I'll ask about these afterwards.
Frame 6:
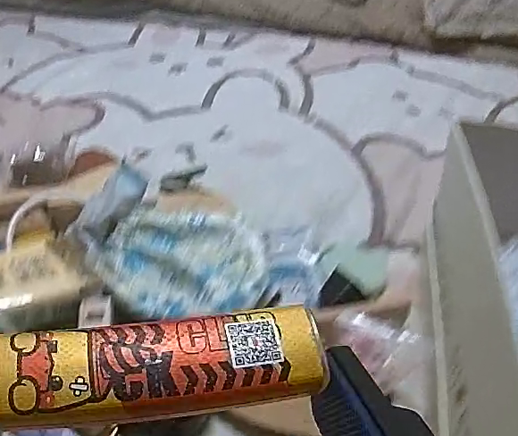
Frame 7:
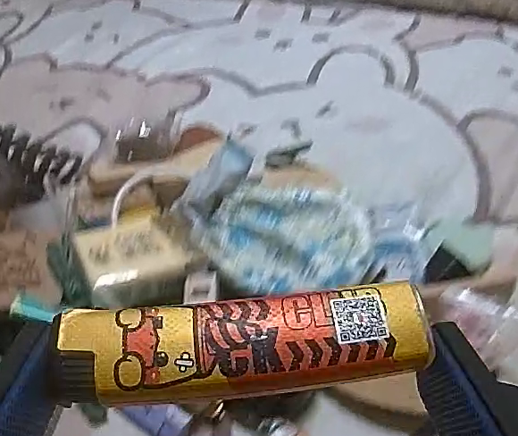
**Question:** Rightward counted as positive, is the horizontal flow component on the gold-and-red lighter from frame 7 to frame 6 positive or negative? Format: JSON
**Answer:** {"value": "negative"}

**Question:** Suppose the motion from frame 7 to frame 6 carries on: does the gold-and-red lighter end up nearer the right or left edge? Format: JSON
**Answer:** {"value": "left"}

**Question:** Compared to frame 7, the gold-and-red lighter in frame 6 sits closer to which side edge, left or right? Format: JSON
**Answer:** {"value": "left"}

